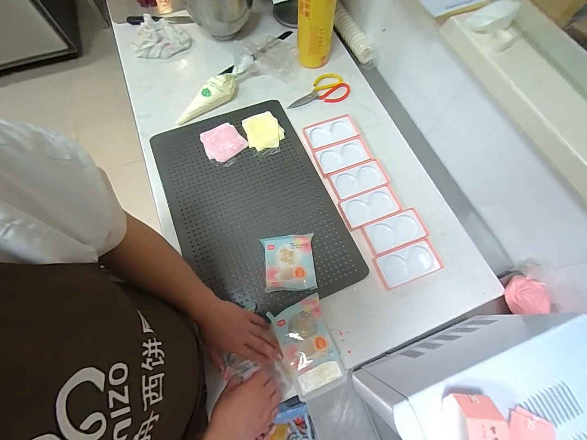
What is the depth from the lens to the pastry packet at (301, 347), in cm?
56.4
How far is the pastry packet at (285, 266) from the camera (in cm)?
62.8
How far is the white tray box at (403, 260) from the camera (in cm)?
64.7
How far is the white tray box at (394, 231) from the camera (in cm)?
67.2
